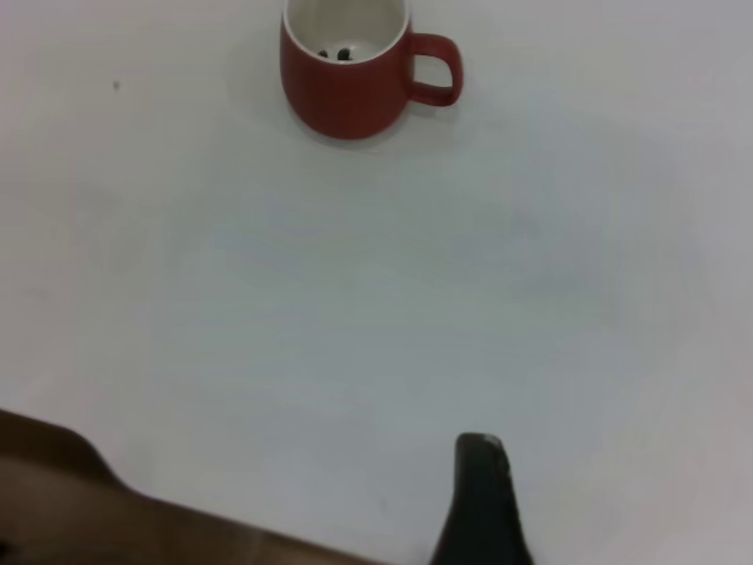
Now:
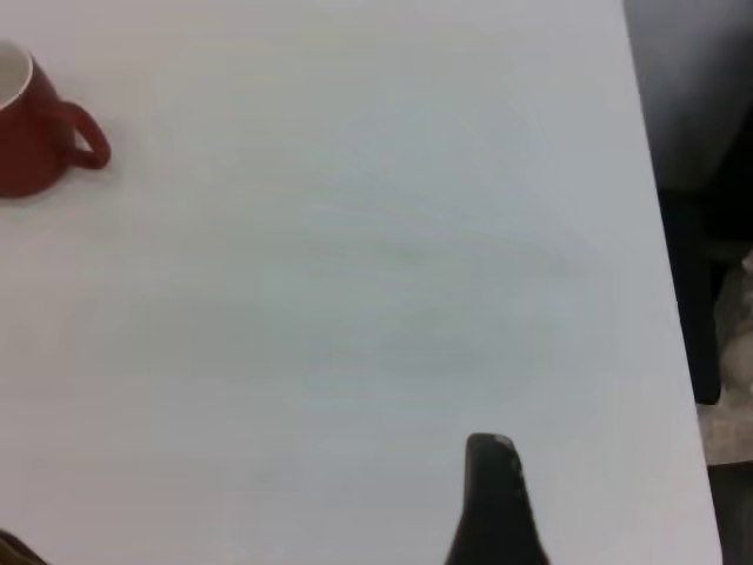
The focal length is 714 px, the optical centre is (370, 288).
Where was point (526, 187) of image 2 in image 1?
[680, 176]
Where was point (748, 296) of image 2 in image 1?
out of view
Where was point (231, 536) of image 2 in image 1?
[298, 493]
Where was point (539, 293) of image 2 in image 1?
[667, 302]
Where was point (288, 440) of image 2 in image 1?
[369, 409]
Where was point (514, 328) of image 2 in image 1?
[631, 337]
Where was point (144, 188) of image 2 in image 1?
[264, 108]
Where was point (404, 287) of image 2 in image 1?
[519, 268]
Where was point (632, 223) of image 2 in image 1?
out of view
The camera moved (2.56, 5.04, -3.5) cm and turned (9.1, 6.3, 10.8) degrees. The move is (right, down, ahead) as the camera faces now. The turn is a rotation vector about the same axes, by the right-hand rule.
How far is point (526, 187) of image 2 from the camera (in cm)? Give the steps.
In image 1: (680, 176)
Lens distortion: small
With the camera's turn undone = (680, 176) rotated by (-9.1, -6.3, -10.8) degrees = (572, 246)
Disparity in y = 246 - 187 = 59 px
Pixels from centre = 246 - 288 = -42 px
Depth = (focal length × move down - pixels from centre × move ahead) / disparity = (714 × 5.04 - (-42) × (-3.5)) / 59 = (3598.56 - 147) / 59 = 3451.56 / 59 = 58.5 cm
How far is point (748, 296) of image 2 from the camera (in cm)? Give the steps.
In image 1: out of view, so can't triangulate
Estimated depth ≈ 89.8 cm
